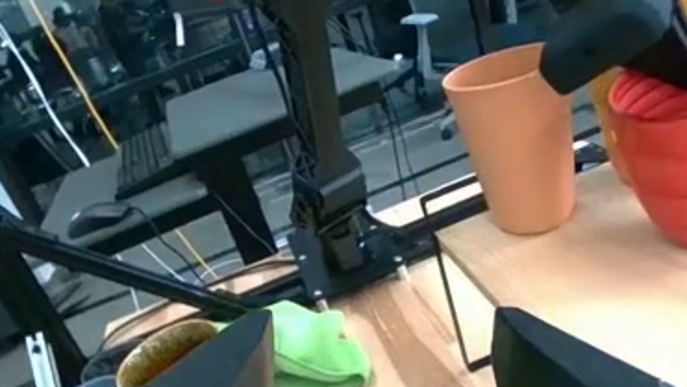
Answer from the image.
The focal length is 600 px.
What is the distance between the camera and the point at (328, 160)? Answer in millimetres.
672 millimetres
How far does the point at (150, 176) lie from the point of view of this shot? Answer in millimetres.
1396 millimetres
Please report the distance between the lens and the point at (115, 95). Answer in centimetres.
420.4 centimetres
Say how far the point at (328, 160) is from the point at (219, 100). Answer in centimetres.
102.9 centimetres
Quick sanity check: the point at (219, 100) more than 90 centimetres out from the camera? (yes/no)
yes
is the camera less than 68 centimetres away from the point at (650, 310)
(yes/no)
yes
